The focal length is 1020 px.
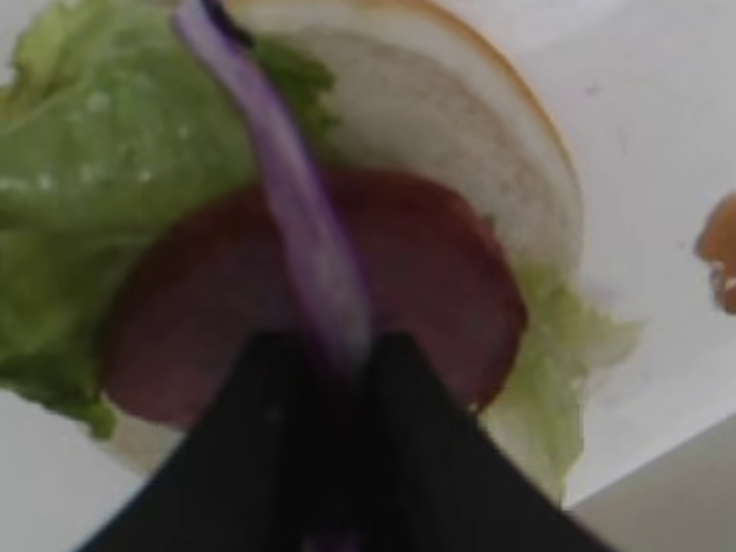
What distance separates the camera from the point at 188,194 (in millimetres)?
130

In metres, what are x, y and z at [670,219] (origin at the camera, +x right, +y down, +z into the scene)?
(0.053, -0.010, 0.182)

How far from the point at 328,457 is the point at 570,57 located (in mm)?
80

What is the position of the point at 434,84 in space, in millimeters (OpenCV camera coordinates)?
(10, -28, 146)

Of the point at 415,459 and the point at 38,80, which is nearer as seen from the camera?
the point at 415,459

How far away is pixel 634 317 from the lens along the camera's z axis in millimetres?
192

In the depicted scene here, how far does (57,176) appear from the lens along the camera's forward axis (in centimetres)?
12.6

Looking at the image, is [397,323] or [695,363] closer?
[397,323]

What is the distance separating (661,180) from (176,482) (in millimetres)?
119

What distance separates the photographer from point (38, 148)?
0.126 metres

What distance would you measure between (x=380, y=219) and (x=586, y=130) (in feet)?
0.184

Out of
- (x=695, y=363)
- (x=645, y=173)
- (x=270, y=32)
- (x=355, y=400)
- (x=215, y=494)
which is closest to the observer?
(x=215, y=494)

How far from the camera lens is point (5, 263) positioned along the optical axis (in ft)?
0.425

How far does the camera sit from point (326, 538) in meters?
0.124

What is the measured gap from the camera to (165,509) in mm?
81

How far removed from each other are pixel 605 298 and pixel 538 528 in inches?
4.53

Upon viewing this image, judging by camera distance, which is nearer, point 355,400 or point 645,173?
point 355,400

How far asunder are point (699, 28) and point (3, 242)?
0.112 meters

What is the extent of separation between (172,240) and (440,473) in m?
0.059

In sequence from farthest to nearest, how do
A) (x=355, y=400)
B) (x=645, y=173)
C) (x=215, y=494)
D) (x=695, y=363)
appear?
(x=695, y=363), (x=645, y=173), (x=355, y=400), (x=215, y=494)

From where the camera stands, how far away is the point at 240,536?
0.077 m

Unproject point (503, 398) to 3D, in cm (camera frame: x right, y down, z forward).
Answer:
(2.1, 1.9, 16.3)

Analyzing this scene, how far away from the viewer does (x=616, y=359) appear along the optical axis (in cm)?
17.7
